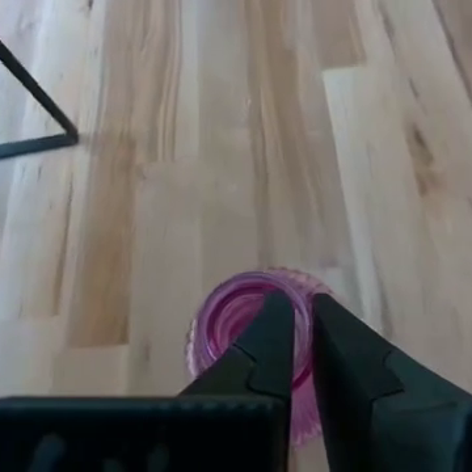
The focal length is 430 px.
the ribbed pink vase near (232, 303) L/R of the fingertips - Left
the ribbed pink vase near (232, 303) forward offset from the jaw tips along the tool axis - 2 centimeters
